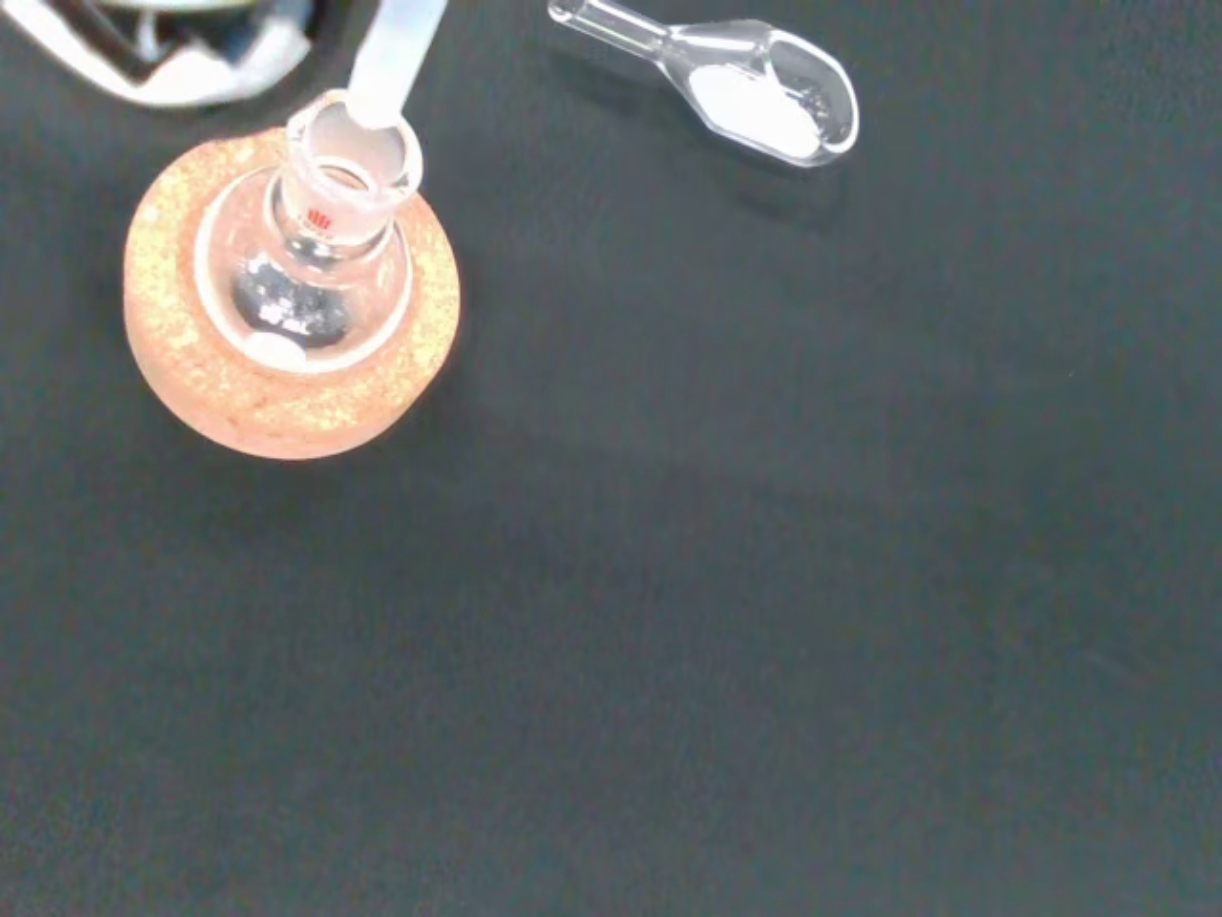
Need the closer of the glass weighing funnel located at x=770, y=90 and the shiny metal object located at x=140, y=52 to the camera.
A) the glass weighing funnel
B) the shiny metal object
B
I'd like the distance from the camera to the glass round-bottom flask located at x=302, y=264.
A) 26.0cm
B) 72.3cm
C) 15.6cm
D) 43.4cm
A
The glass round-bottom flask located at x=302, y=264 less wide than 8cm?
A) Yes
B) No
A
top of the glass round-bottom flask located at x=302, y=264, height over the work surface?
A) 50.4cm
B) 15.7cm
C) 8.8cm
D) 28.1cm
C
